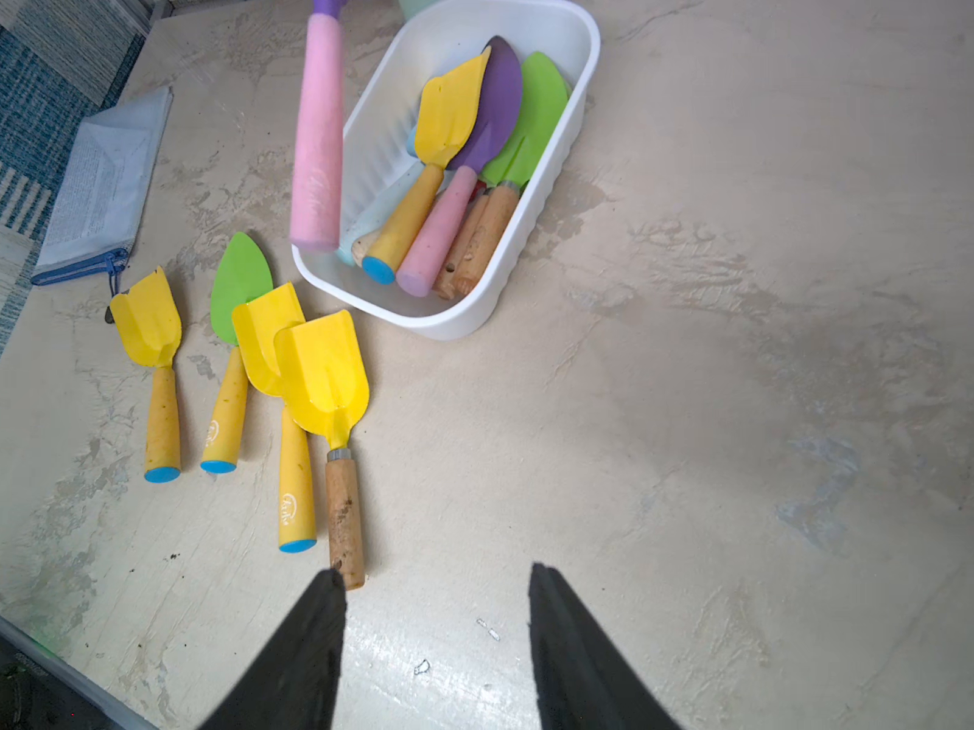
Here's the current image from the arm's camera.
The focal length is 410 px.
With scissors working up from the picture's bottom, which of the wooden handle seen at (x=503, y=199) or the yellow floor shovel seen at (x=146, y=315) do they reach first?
the yellow floor shovel
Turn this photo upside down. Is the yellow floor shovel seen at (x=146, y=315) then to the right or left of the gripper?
right
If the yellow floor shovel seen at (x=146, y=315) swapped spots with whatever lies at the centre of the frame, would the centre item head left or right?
left
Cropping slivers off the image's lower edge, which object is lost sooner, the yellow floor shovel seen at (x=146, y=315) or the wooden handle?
the yellow floor shovel
